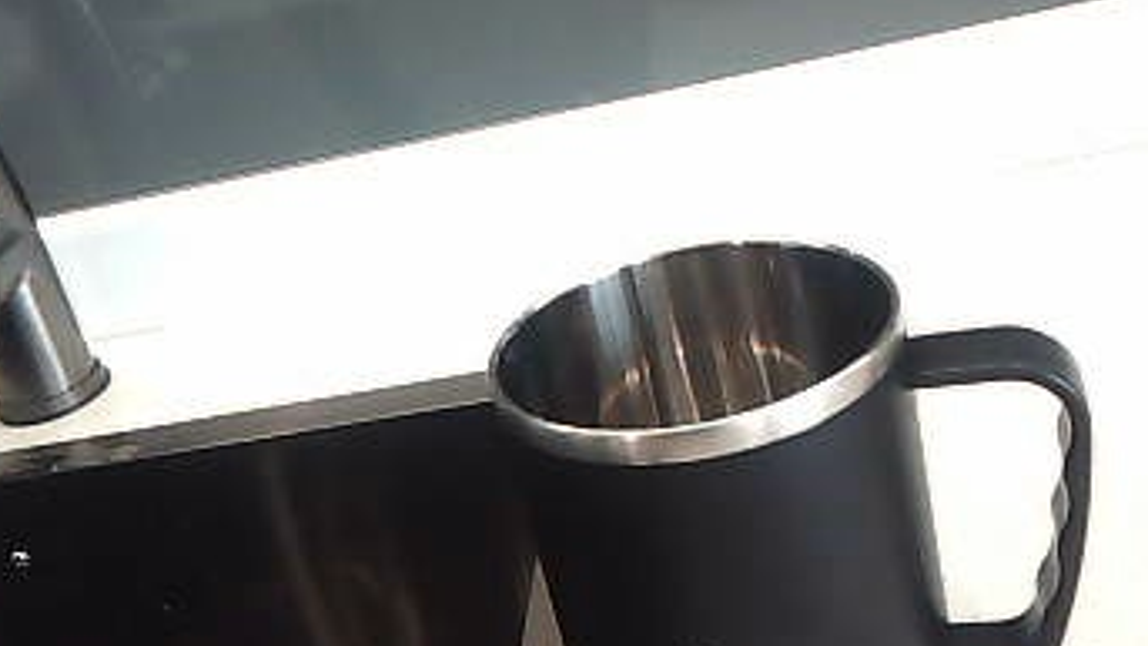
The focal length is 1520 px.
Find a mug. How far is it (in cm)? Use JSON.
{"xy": [734, 560], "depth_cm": 27.9}
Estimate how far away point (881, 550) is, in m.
0.291
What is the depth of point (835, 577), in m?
0.286
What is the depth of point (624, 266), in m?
0.339
